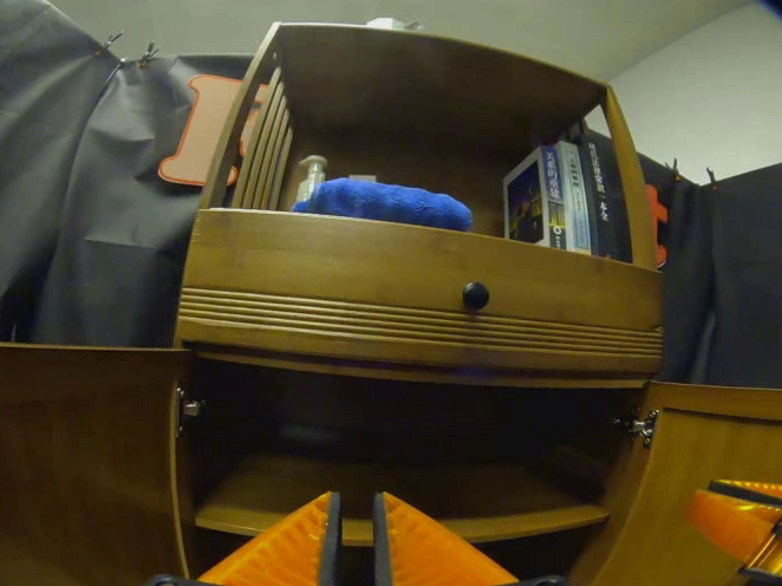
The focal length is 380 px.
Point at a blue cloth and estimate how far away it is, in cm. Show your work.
Pixel: (349, 197)
Opposite edges: (311, 193), (470, 212)
Size in the image = √((470 - 311)² + (212 - 193)²) = 160 px
Real size ≈ 16.8 cm
Distance = focal length · real size / size in the image = 380 · 16.8 / 160 = 39.9 cm
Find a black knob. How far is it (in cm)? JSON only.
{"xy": [475, 294], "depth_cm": 32.1}
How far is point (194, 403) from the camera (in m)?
0.33
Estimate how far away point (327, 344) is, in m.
0.32
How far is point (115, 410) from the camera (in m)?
0.22
